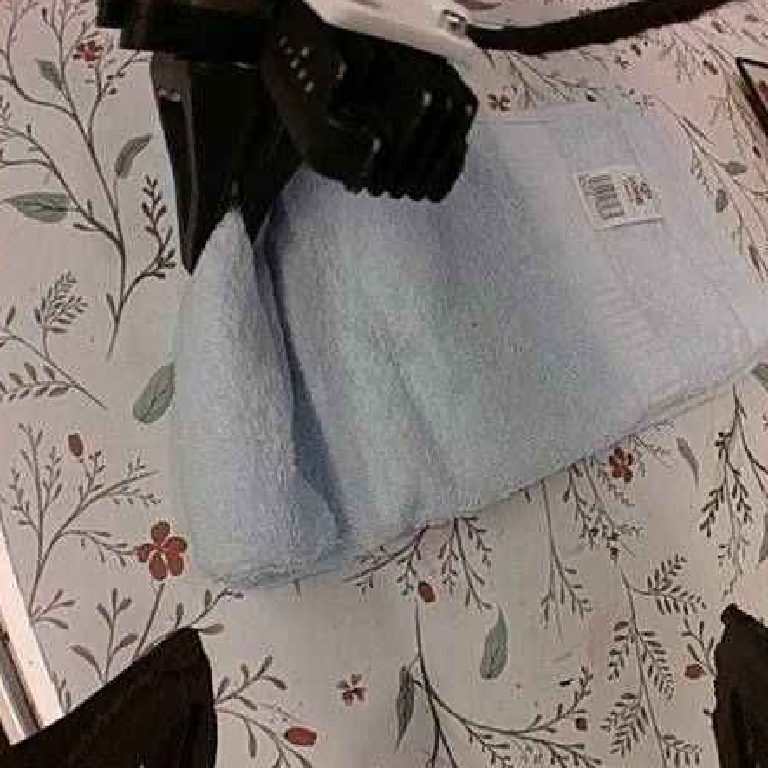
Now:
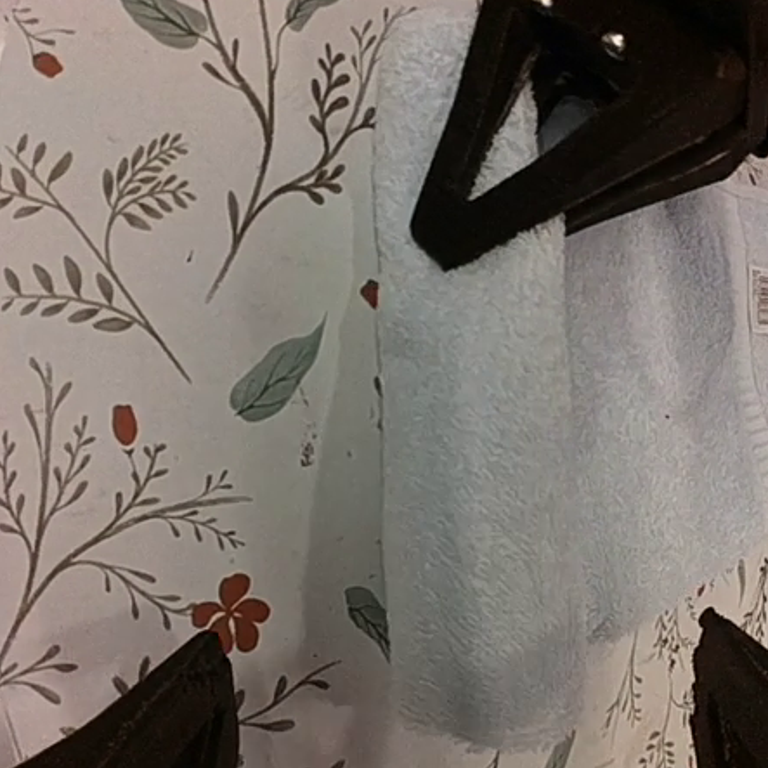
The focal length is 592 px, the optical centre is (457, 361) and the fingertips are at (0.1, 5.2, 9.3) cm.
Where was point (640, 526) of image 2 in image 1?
[463, 418]
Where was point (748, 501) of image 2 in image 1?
[611, 377]
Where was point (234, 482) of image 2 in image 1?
[146, 463]
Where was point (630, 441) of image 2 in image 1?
[433, 352]
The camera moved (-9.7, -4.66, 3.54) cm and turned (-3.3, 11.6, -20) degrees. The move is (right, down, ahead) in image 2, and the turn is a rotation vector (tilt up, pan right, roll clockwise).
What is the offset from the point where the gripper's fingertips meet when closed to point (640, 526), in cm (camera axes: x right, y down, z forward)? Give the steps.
Match in image 1: (463, 418)
Lens distortion: small
Corrected for the turn = (463, 418) rotated by (3.3, -11.6, 20) degrees = (330, 363)
Disparity in x = 330 - 640 = -310 px
Pixels from centre = 330 - 457 = -127 px
Depth = (focal length * move right - pixels from centre * move ahead) / disparity = (592 * (-9.7) - (-127) * 3.54) / (-310) = (-5742.4 - (-449.58)) / (-310) = -5292.82 / (-310) = 17.1 cm
Right of the camera ~ 5.6 cm
Down from the camera ~ 5.0 cm
From the fingertips = (right, down, depth) - fingertips = (5.6, 5.0, 17.1) - (0.1, 5.2, 9.3) = (5.5, -0.2, 7.8) cm
Would closing now pinch that exact spot? no
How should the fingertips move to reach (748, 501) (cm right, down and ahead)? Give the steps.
Match in image 1: (611, 377)
Lens distortion: too large to triangulate
Depth by eye ~ 21.1 cm
Right of the camera ~ 11.5 cm
Down from the camera ~ 5.5 cm
From the fingertips = (right, down, depth) - fingertips = (11.5, 5.5, 21.1) - (0.1, 5.2, 9.3) = (11.4, 0.3, 11.8) cm
Would closing now pinch that exact spot? no
